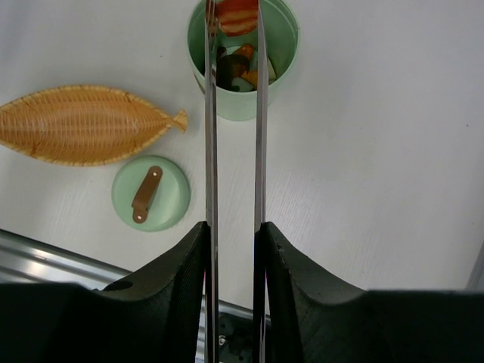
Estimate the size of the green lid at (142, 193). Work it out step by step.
Physical size ≈ 10.7 cm
Edges: (112, 193), (190, 193)
Apparent size = 190 − 112 = 78 px
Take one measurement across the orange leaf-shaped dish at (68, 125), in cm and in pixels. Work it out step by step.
Physical size ≈ 10.5 cm
Edges: (93, 85), (93, 165)
Apparent size = 165 − 85 = 80 px
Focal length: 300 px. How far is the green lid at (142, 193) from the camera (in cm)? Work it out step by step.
Depth = focal length × physical size ÷ apparent size = 300 × 10.7 ÷ 78 = 41.2 cm
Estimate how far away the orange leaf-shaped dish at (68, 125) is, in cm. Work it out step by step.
Depth = focal length × physical size ÷ apparent size = 300 × 10.5 ÷ 80 = 39.4 cm
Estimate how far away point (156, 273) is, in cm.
8.2
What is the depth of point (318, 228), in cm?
44.2
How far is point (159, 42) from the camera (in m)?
0.416
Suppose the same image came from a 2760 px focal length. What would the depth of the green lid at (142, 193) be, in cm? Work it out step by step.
Depth = focal length × physical size ÷ apparent size = 2760 × 10.7 ÷ 78 = 378.6 cm
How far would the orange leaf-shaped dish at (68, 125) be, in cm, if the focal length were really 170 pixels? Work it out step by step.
Depth = focal length × physical size ÷ apparent size = 170 × 10.5 ÷ 80 = 22.3 cm
